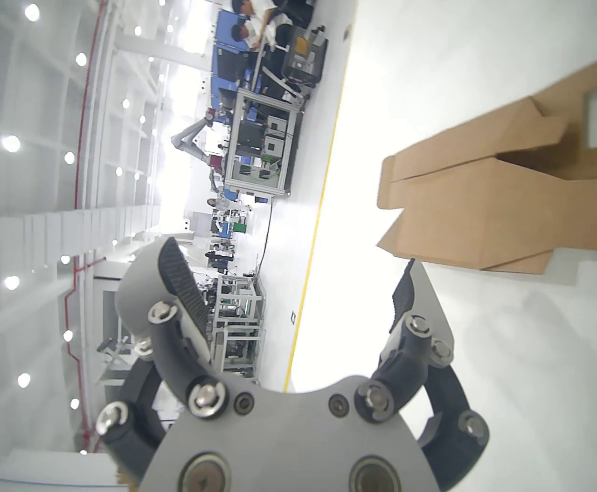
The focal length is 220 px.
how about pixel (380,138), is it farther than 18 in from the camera no
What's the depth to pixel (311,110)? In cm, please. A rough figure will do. 269 cm
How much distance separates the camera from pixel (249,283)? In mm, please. 4549 mm
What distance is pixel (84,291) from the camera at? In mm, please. 6122 mm
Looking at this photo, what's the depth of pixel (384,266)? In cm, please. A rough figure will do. 32 cm
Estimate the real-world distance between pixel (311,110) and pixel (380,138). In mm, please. 2787 mm
